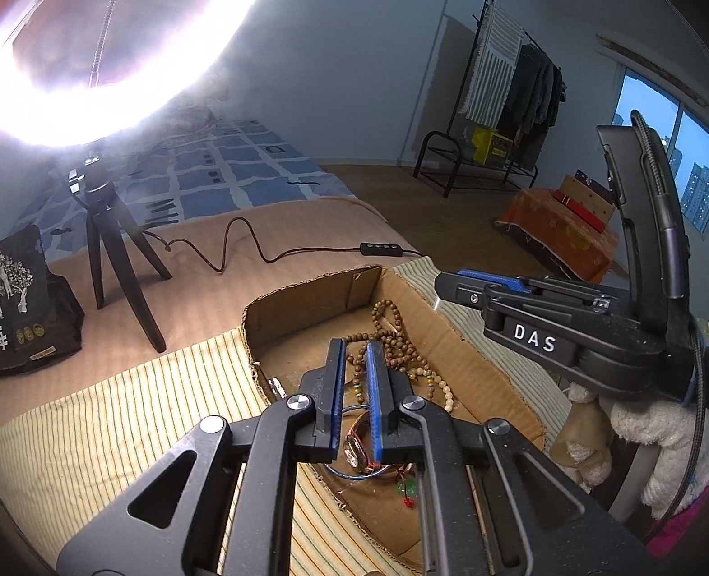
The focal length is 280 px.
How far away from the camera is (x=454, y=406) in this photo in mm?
257

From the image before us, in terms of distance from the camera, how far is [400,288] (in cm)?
30.1

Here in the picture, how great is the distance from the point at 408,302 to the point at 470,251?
3.446 feet

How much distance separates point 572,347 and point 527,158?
2563mm

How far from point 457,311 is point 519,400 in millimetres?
175

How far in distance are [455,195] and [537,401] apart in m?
1.710

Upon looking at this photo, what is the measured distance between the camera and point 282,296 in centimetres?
25.2

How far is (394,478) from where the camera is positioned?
0.632 feet

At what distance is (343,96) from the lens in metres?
1.401

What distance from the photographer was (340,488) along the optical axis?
181mm

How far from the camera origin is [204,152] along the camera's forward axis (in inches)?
28.33

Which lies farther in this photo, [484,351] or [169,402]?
[484,351]

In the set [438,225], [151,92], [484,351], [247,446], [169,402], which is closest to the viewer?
[247,446]

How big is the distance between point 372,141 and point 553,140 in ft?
6.492

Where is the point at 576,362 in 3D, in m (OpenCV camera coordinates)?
(0.077, 0.027, 0.071)

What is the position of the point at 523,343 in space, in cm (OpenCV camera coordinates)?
(6.3, 2.1, 8.8)

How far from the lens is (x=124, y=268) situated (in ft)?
0.654

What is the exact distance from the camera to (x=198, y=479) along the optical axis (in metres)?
0.047

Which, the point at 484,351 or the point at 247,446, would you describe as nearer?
the point at 247,446

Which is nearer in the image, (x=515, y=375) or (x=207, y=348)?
(x=207, y=348)

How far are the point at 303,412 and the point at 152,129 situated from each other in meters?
1.046

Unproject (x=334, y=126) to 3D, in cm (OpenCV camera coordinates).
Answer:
(-12.4, -100.6, 152.8)

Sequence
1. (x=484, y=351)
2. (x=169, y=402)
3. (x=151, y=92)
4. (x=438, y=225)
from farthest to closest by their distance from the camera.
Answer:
(x=438, y=225) > (x=151, y=92) > (x=484, y=351) > (x=169, y=402)
